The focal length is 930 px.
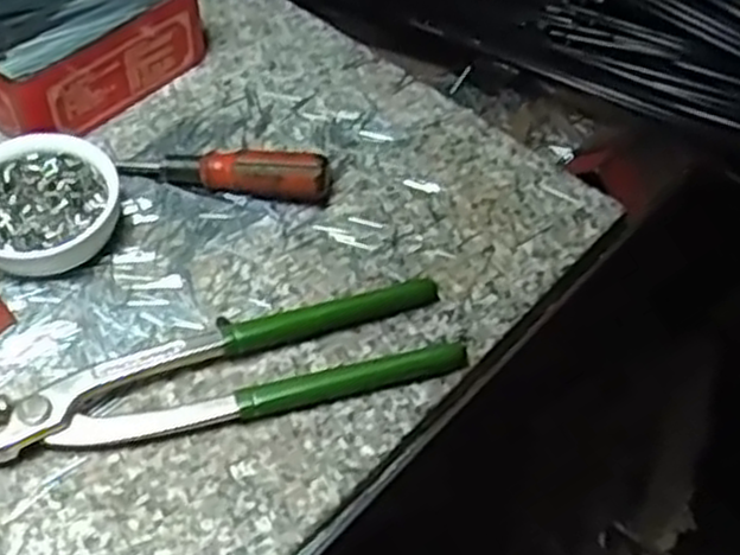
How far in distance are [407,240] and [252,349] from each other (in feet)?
0.317

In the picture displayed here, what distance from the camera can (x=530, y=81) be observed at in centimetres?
56.0

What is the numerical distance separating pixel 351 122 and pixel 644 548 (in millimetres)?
578

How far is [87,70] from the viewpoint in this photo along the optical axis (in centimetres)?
46.4

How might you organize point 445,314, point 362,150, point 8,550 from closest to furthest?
point 8,550 → point 445,314 → point 362,150

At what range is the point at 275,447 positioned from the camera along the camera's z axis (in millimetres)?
379

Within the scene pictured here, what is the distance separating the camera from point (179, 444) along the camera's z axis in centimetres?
37.8

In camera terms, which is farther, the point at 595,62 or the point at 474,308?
the point at 595,62

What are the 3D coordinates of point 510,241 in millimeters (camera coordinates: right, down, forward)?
(69, -18, 455)

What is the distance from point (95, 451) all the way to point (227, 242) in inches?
4.72

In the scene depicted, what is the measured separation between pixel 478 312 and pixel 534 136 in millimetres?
155

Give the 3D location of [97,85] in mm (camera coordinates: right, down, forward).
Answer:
(-139, -98, 475)

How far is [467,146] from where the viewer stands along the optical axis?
0.494 m

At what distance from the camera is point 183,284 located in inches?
16.82

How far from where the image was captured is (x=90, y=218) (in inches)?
16.65

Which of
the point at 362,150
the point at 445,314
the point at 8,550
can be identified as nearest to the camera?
the point at 8,550

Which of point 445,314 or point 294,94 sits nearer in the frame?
point 445,314

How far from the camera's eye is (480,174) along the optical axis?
483 millimetres

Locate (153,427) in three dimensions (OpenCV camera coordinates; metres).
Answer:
(-0.088, 0.061, 0.378)

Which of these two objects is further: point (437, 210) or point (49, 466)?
point (437, 210)

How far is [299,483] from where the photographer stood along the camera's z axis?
37.0 cm

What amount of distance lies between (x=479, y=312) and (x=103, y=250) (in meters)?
0.178

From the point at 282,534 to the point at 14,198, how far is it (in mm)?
204
